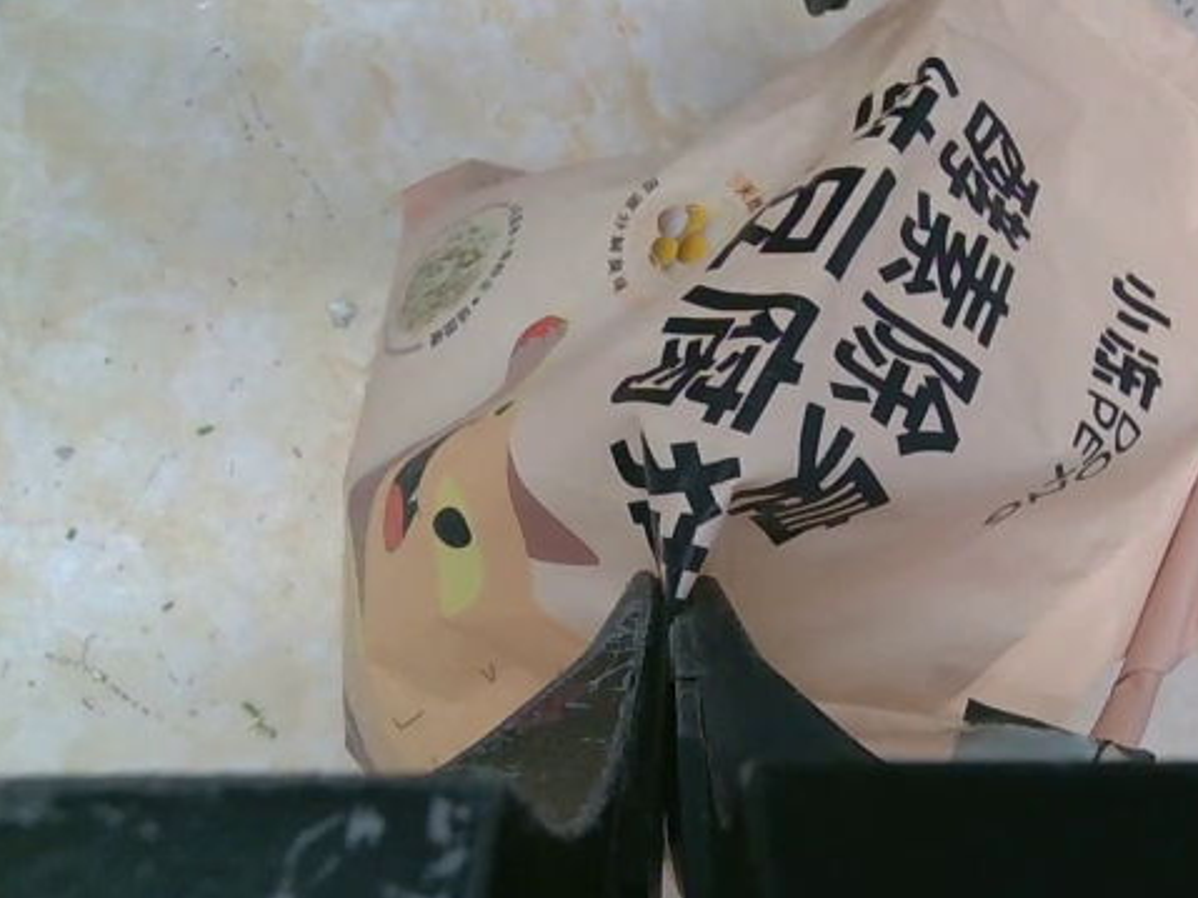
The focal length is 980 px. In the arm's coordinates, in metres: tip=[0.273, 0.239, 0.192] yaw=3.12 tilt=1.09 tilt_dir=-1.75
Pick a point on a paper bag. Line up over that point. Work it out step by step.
Paper bag: pixel (964, 356)
Spot straight below the gripper: (523, 628)
Offset right in the picture ≈ 0.040 m
Offset up in the picture ≈ 0.038 m
Picture right, in the arm's axes = (cos(yaw), sin(yaw)) = (cos(3.12), sin(3.12)) = (-1.000, 0.022)
Picture up, in the arm's axes = (-sin(yaw), cos(yaw)) = (-0.022, -1.000)
Move = offset right × picture right + offset up × picture up = 0.040 × (-1.000, 0.022) + 0.038 × (-0.022, -1.000) = (-0.041, -0.037) m
New position = tip + move = (0.273, 0.239) + (-0.041, -0.037) = (0.232, 0.202) m
Distance to move = √((-0.041)² + (-0.037)²) = 0.055 m
Already lined up (within 0.02 m)? 0.055 ≥ 0.02, so no
